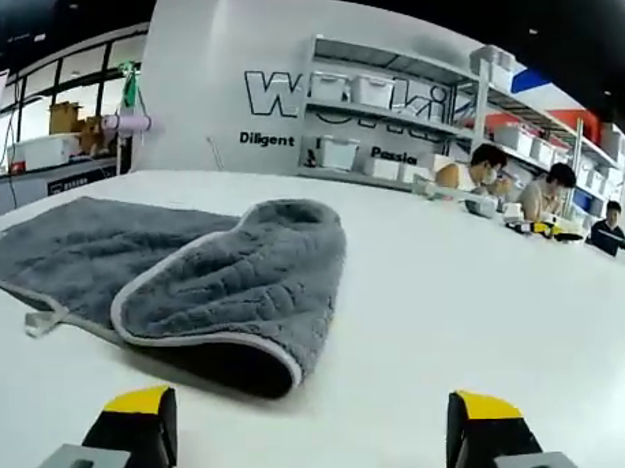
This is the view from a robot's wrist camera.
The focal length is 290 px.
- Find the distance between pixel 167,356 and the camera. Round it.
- 15 centimetres
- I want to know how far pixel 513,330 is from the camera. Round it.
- 22 centimetres
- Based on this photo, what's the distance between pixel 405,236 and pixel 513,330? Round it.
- 29 centimetres
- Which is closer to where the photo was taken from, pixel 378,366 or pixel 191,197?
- pixel 378,366
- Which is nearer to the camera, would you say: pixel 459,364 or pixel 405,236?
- pixel 459,364
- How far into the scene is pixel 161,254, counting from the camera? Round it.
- 28 centimetres
